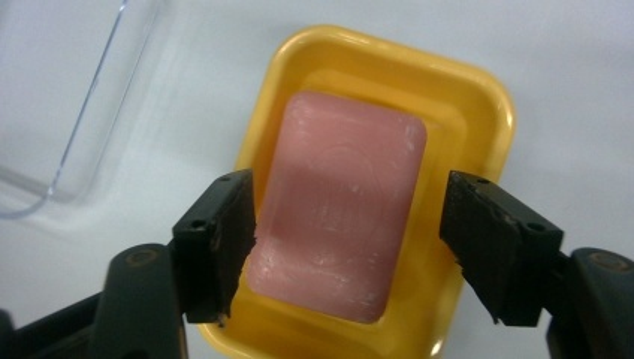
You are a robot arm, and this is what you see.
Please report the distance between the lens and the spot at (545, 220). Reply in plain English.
About 68mm.

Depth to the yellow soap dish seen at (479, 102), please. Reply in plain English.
119mm or so.

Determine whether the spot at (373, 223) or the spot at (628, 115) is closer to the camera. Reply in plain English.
Closer: the spot at (373, 223)

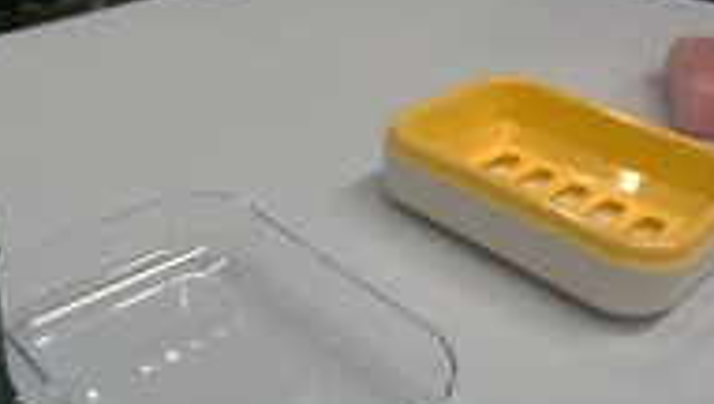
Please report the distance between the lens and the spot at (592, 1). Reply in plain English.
About 604mm.

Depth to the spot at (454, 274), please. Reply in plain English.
310mm or so.

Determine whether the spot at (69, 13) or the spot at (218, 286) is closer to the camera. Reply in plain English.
Closer: the spot at (218, 286)

